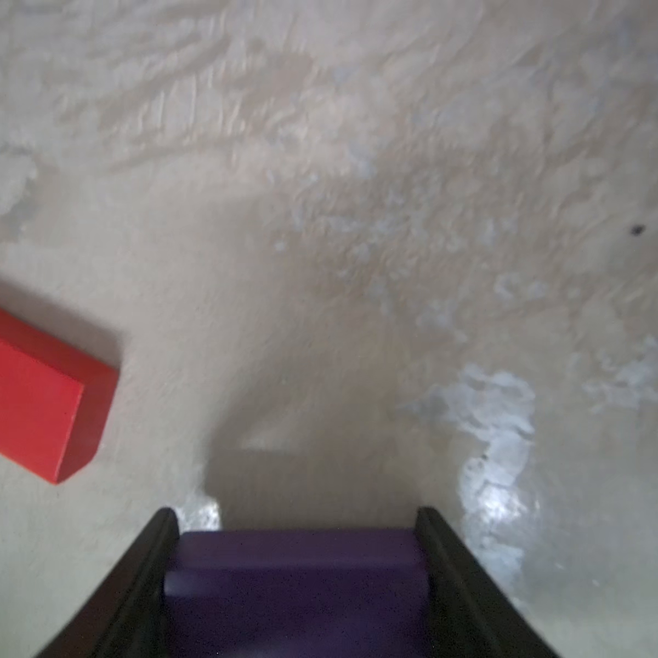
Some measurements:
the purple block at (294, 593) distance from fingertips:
0.7 inches
